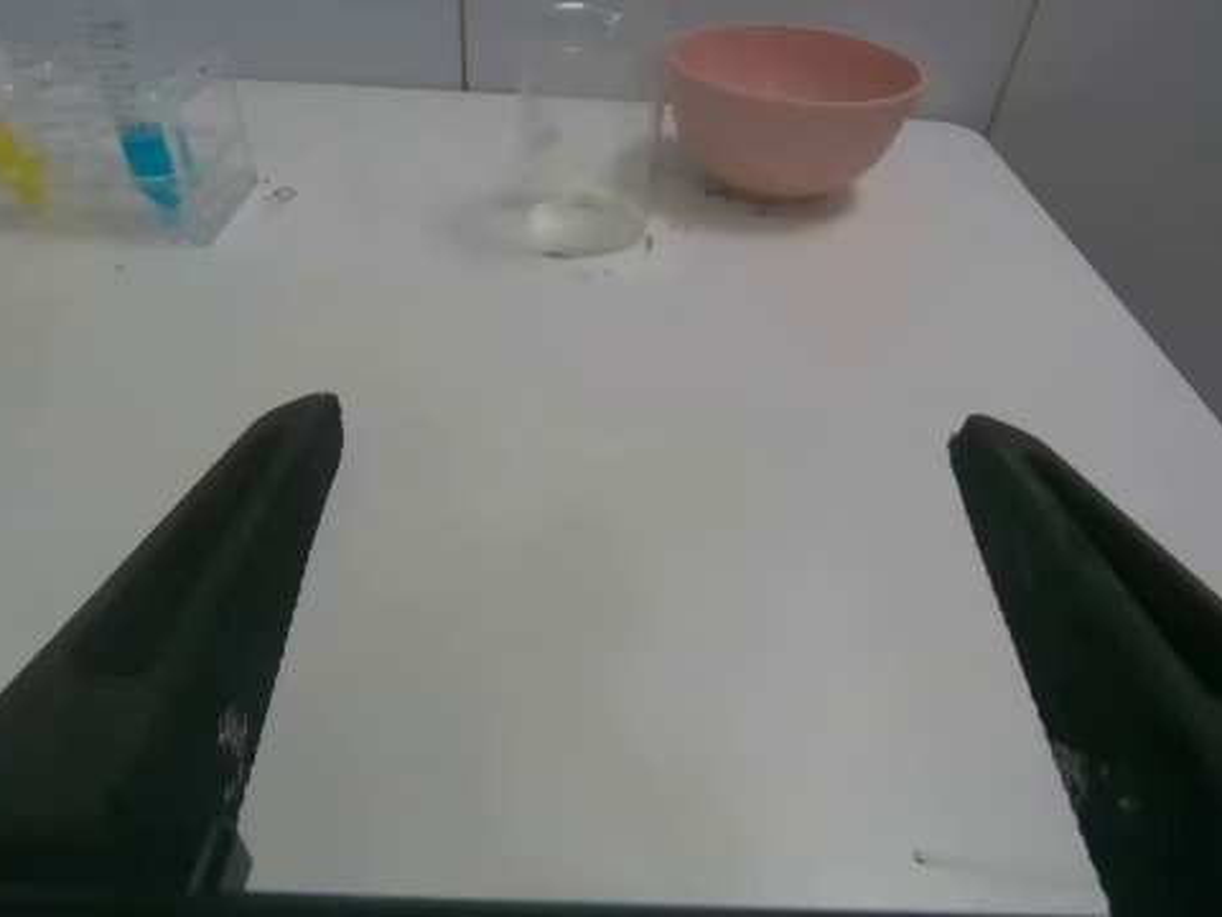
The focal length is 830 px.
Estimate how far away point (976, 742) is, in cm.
24.0
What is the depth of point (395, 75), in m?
0.618
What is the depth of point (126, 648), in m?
0.079
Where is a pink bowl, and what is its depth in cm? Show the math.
Position in the image: (777, 143)
Edge pixels: (673, 112), (907, 112)
Apparent size = 907 - 673 = 234 px
True size ≈ 12.6 cm
Depth = focal length * true size / apparent size = 830 * 12.6 / 234 = 44.7 cm
